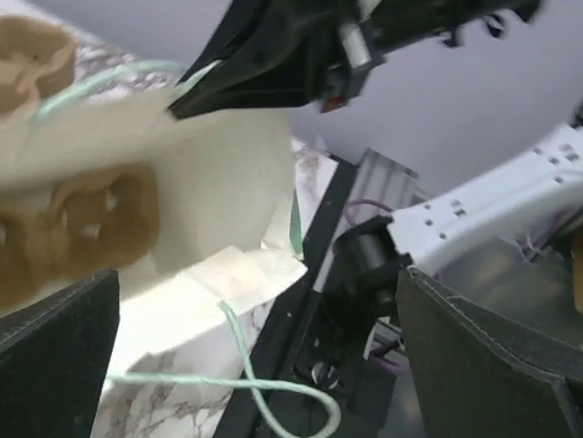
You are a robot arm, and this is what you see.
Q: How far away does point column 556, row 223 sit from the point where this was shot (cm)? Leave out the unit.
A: 74.5
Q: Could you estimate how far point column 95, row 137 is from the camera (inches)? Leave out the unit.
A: 10.6
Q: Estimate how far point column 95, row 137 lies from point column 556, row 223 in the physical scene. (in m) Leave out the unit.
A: 0.701
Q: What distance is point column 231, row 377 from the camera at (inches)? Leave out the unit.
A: 19.7
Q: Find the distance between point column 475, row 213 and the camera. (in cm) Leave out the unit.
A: 44.7
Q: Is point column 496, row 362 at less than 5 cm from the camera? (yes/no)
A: No.
